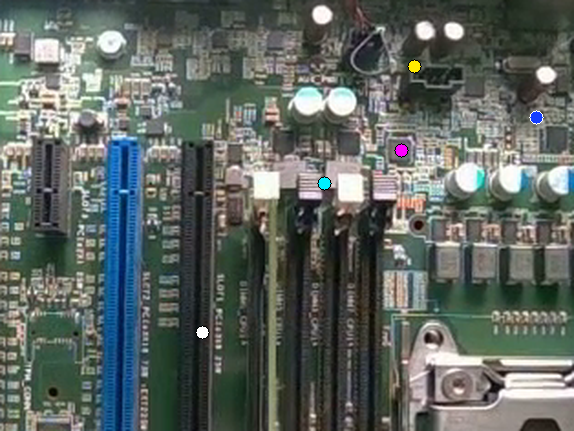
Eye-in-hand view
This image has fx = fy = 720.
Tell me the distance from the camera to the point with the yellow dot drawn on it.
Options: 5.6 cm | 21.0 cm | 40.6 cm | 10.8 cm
21.0 cm

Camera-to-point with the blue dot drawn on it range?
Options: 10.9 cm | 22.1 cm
22.1 cm

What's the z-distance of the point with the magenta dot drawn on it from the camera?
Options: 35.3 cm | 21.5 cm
21.5 cm

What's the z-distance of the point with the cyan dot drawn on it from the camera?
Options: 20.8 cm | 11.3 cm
20.8 cm

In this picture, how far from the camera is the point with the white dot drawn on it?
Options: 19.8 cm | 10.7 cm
19.8 cm

